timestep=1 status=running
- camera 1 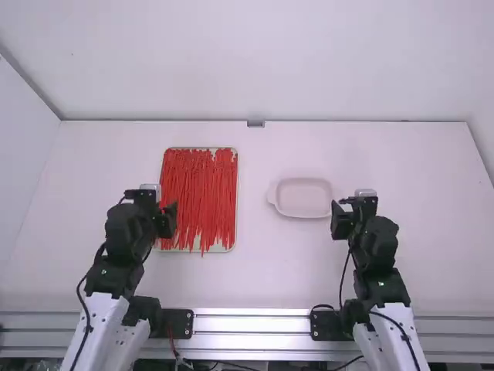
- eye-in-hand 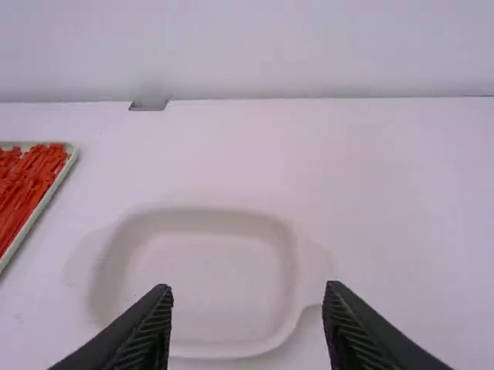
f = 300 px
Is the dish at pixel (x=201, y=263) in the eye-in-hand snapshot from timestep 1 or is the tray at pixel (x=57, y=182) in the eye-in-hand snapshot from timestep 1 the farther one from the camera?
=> The tray
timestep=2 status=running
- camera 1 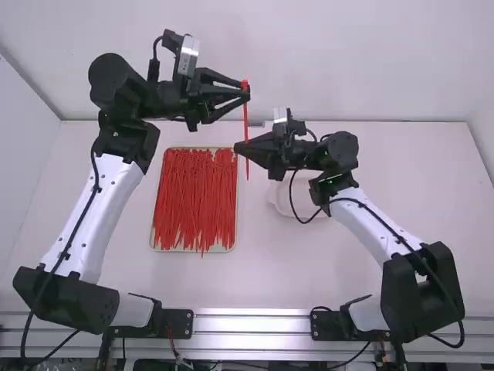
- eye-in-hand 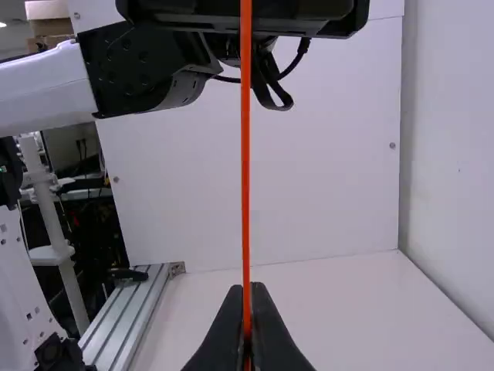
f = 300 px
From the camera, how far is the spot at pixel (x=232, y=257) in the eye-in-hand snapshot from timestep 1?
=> About 0.312 meters
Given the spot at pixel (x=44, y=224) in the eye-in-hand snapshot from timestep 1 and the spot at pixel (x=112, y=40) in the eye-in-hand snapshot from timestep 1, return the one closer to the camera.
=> The spot at pixel (x=44, y=224) in the eye-in-hand snapshot from timestep 1
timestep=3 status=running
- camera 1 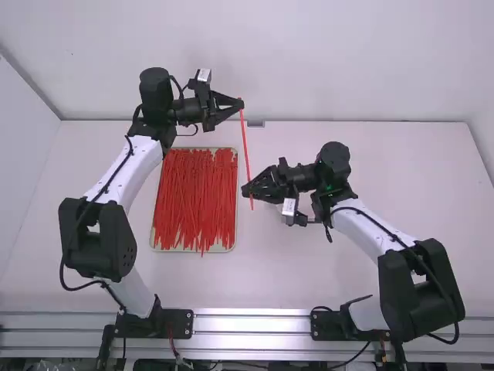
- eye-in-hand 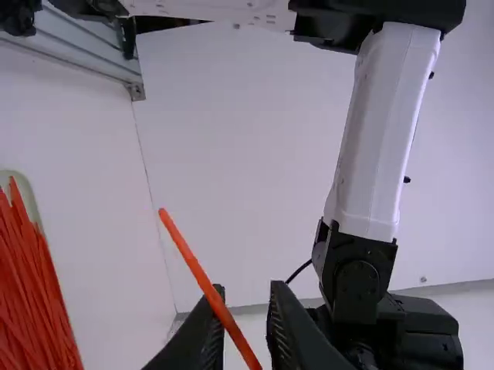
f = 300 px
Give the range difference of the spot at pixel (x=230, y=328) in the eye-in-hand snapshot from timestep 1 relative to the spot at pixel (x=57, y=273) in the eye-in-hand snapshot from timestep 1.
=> About -0.051 meters
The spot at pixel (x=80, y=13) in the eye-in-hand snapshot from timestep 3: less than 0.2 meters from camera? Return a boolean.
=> False
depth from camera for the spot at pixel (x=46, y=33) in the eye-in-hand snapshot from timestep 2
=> About 2.415 meters
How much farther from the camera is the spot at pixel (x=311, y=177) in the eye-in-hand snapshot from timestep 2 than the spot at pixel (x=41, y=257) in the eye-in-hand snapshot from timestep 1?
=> 0.475 meters
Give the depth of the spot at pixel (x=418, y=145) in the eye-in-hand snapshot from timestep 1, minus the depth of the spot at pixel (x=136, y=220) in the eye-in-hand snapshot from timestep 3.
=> -0.300 meters
